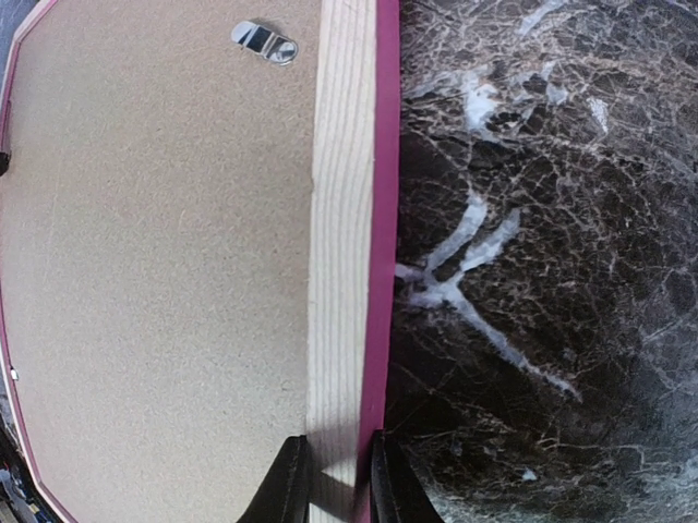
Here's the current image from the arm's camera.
The side offset from the fingertips to the small metal clip at (273, 46) works out to 21 mm to the left.
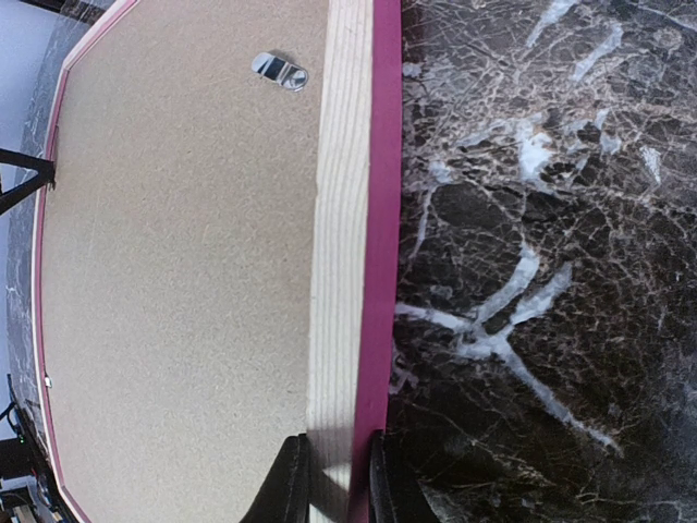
The side offset from the fingertips to the small metal clip at (291, 76) works out to 16 mm to the left.
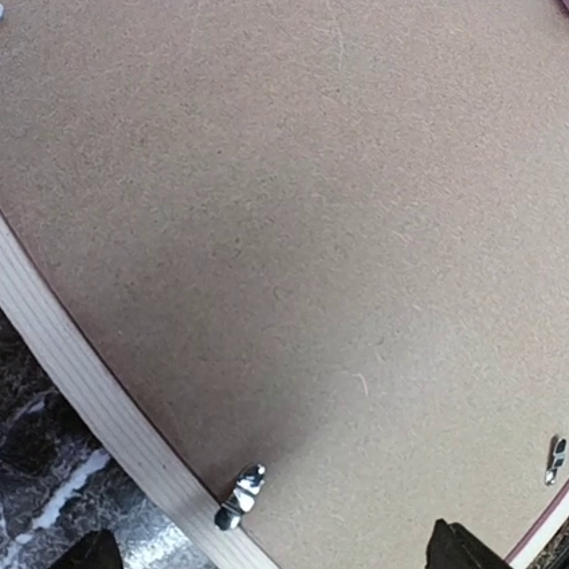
The side offset from the fingertips to the small metal turn clip at (239, 503) works out to 10 mm to the left.
